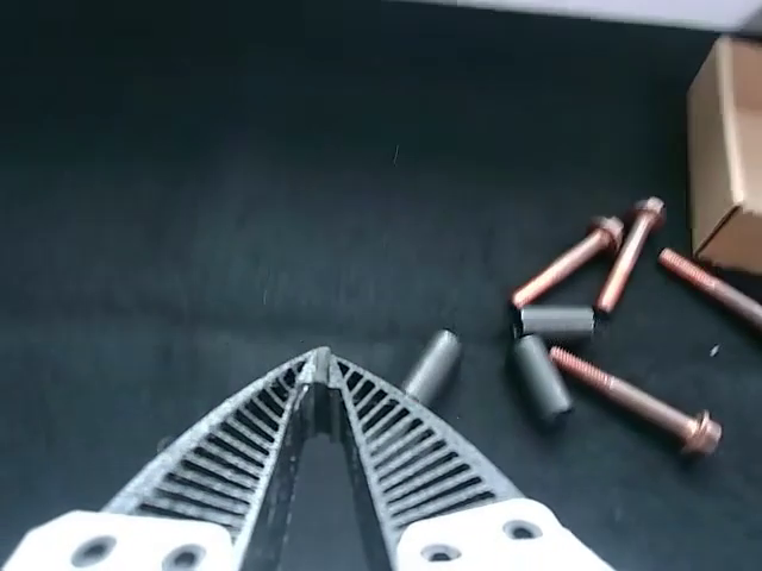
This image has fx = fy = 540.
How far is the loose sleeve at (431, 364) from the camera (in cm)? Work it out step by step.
Actual size ≈ 1.4 cm
Edges: (420, 357), (449, 376)
Size in pixels = √((449 − 420)² + (376 − 357)²) = 35 px
Depth = focal length × actual size / size in pixels = 540 × 1.4 / 35 = 21.6 cm
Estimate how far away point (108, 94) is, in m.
0.360
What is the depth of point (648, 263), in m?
0.276
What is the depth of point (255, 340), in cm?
24.7
